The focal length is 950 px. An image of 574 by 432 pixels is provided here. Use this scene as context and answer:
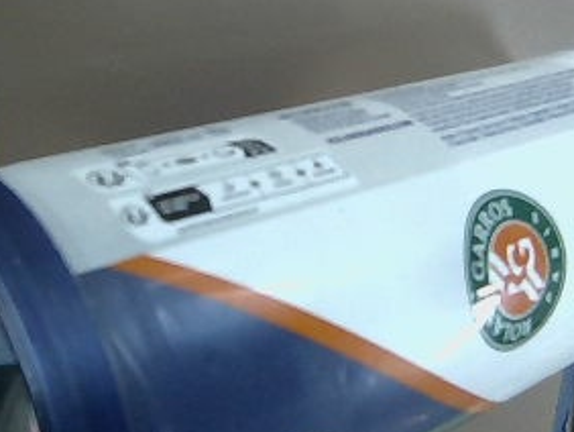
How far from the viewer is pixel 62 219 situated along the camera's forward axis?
0.136 m

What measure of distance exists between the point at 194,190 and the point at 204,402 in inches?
1.34

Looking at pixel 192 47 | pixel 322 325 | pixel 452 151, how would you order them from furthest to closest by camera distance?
pixel 192 47 → pixel 452 151 → pixel 322 325

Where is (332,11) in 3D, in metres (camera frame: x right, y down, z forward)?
(0.011, -0.050, 0.229)

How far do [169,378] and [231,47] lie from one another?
3.97 inches

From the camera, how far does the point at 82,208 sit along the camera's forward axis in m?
0.139

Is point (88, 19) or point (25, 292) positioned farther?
point (88, 19)

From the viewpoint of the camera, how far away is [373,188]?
0.549ft

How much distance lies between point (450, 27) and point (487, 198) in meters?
0.095

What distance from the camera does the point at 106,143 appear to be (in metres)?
0.198

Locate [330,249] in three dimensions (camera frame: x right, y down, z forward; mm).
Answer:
(7, 5, 155)

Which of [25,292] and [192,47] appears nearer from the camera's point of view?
[25,292]

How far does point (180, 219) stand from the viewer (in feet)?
0.473

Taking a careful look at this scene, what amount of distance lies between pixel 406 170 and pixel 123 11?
2.59 inches

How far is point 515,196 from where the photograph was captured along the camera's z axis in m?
0.185

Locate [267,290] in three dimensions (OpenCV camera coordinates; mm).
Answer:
(-3, 11, 145)

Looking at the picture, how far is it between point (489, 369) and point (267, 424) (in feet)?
0.184

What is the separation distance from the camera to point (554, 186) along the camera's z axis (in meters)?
0.193

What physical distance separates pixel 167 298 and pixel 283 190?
3.2 centimetres

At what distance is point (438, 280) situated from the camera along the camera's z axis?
16.8 centimetres

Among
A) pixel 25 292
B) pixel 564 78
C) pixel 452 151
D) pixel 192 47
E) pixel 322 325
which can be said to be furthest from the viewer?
pixel 564 78

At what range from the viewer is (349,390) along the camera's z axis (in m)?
0.154
